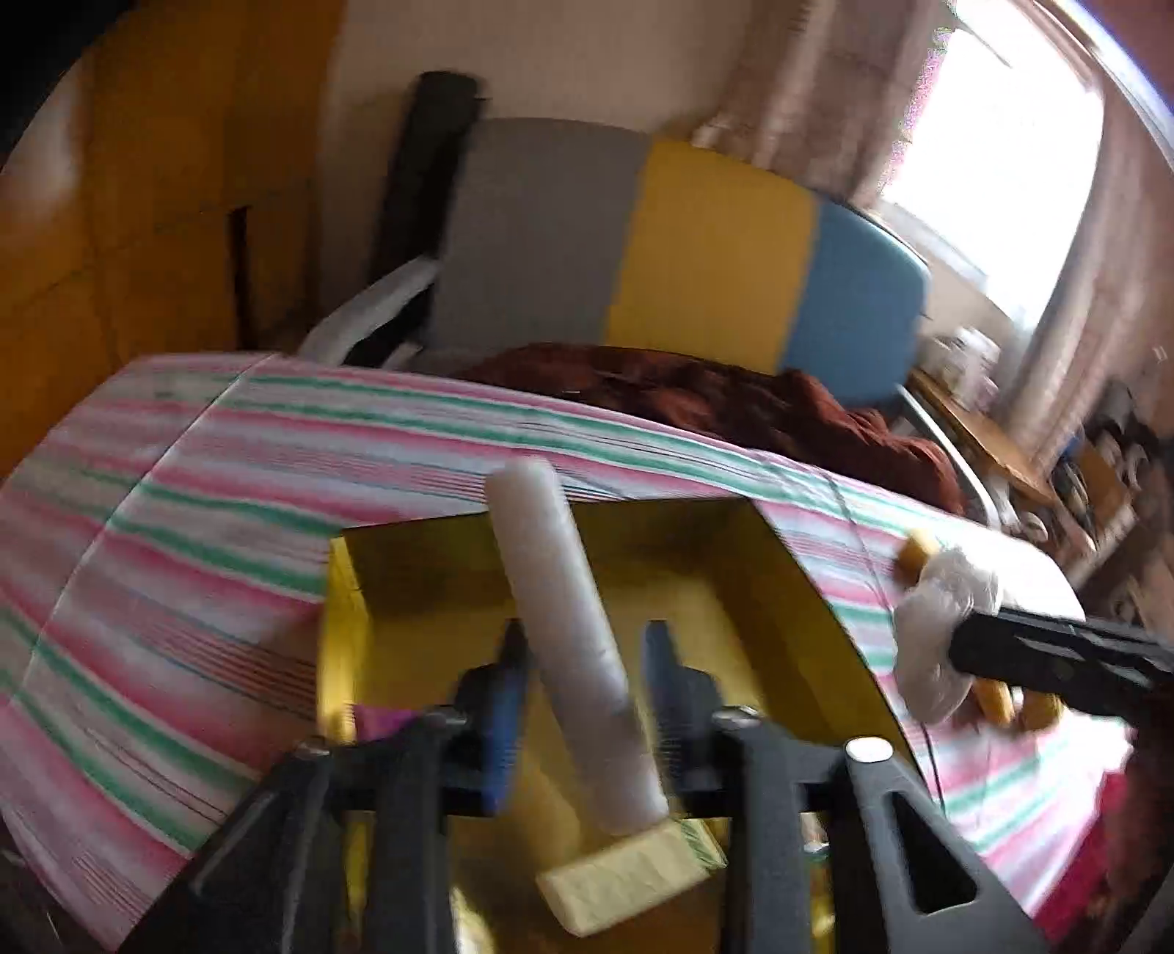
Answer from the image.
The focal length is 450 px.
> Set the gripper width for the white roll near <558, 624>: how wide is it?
~2.0 cm
